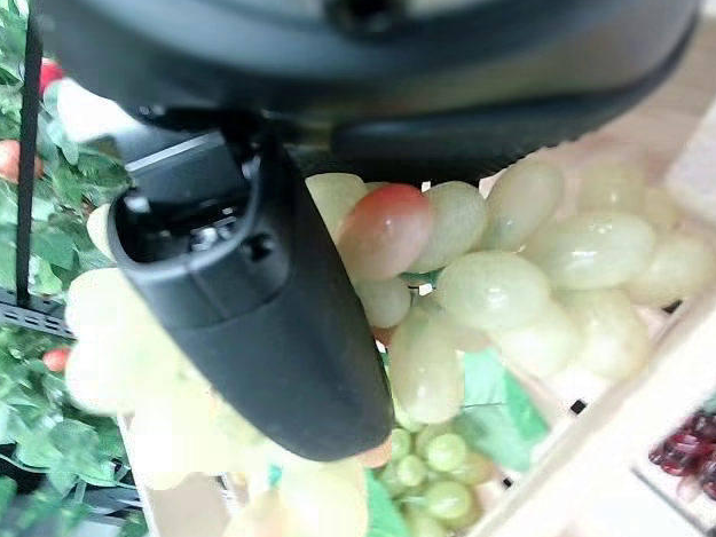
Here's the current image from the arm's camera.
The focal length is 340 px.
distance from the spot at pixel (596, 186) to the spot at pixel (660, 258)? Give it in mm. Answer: Somewhere around 27 millimeters.
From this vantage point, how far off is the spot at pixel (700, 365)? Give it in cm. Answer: Depth: 11.1 centimeters.
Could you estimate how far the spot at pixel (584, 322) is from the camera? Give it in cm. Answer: 9.6 centimeters or so.
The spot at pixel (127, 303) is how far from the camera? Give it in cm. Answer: The spot at pixel (127, 303) sits about 8.5 centimeters away.
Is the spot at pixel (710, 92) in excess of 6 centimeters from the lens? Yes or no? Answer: Yes.
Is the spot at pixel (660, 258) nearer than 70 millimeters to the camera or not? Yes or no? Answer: No.
